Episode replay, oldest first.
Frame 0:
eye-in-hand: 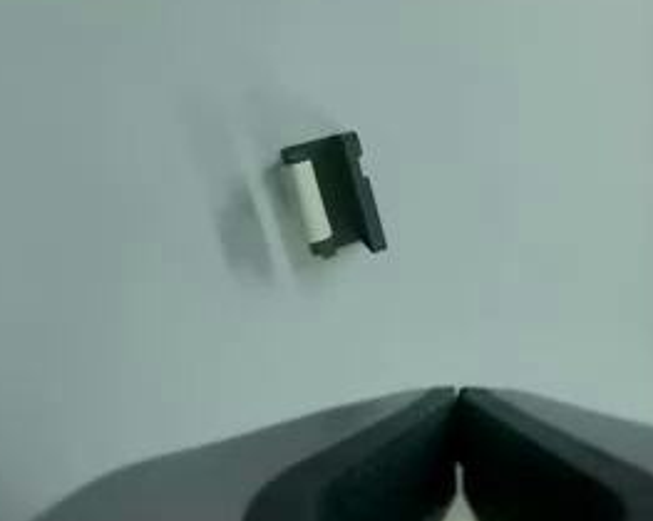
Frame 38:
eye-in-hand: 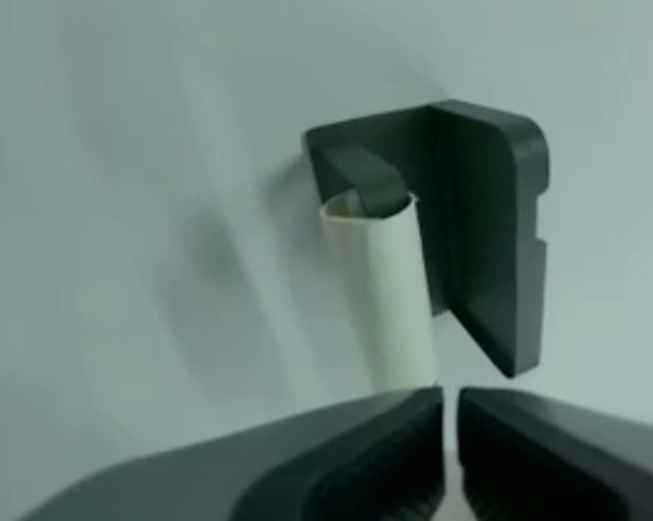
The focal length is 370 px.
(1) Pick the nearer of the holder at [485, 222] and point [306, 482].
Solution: point [306, 482]
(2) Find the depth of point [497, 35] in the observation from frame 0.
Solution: 20.0 cm
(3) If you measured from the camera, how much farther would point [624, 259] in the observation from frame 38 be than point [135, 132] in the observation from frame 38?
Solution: 8.2 cm
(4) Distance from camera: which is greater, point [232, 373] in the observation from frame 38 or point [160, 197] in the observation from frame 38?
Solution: point [232, 373] in the observation from frame 38
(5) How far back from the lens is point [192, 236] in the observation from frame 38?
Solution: 22.1 cm
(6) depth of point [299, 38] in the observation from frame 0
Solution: 19.1 cm
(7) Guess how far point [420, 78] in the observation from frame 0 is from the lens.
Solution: 20.3 cm
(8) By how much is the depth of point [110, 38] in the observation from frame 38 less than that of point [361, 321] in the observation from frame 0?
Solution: 6.9 cm
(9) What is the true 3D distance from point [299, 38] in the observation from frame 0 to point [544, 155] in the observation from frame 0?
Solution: 18.3 cm
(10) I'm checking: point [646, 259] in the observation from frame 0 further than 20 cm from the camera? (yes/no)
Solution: yes
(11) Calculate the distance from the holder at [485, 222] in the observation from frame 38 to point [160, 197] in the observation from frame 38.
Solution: 17.9 cm
